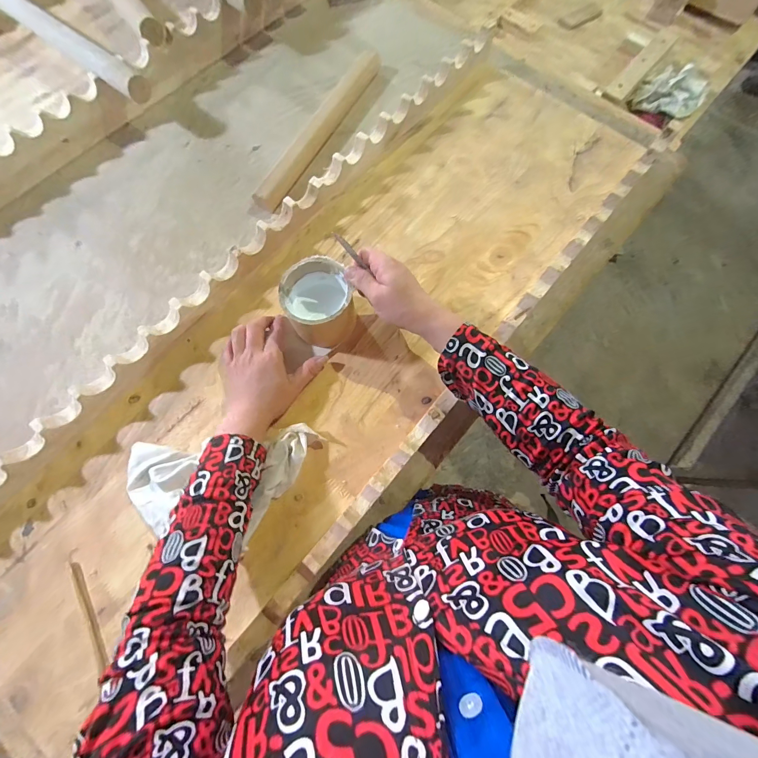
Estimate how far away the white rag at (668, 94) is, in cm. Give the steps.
Opposite edges: (631, 111), (697, 68)
Real size ≈ 16.8 cm
Size in the image = √((697 - 631)² + (111 - 68)²) = 79 px
Focal length ≈ 350 px
Distance = focal length · real size / size in the image = 350 · 16.8 / 79 = 74.4 cm
